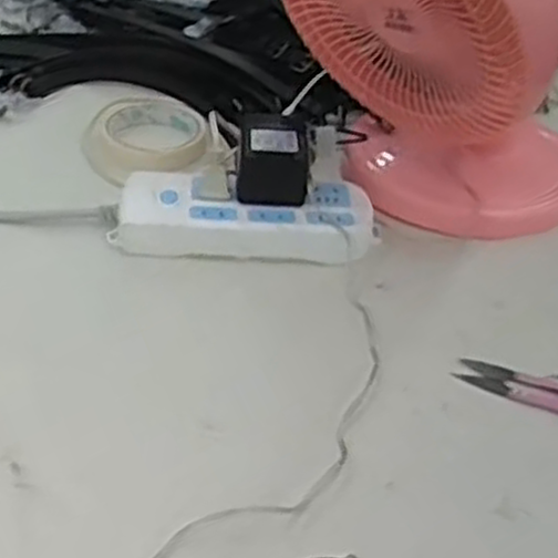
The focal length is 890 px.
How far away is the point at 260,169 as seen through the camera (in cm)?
63.4

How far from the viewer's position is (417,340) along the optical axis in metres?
0.581

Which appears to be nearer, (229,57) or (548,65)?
(548,65)

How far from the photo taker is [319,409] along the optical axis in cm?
52.6

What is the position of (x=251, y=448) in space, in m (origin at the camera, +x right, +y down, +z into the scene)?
(-0.015, 0.094, 0.494)

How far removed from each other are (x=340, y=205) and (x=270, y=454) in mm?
225

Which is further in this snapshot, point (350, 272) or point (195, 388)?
point (350, 272)

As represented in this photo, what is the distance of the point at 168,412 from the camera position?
0.517 meters

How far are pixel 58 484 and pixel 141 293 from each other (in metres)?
0.162

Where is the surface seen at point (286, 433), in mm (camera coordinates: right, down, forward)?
(4, 87, 508)

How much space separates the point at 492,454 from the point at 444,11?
27.8cm

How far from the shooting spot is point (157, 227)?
62.0 cm

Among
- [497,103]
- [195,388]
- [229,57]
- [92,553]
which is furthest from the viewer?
[229,57]

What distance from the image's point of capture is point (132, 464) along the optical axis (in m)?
0.480

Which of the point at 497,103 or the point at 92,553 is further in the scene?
the point at 497,103

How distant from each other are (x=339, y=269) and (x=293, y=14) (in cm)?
20.5

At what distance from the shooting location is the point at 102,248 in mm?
624

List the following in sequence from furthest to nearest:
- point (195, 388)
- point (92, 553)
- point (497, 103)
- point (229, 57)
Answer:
point (229, 57) → point (497, 103) → point (195, 388) → point (92, 553)

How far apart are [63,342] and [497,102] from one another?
1.072ft

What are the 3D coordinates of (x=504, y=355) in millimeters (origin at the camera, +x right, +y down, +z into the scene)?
(141, 48, 569)

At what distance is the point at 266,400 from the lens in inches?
20.77

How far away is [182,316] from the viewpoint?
0.580 metres

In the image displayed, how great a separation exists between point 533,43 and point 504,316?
177 millimetres
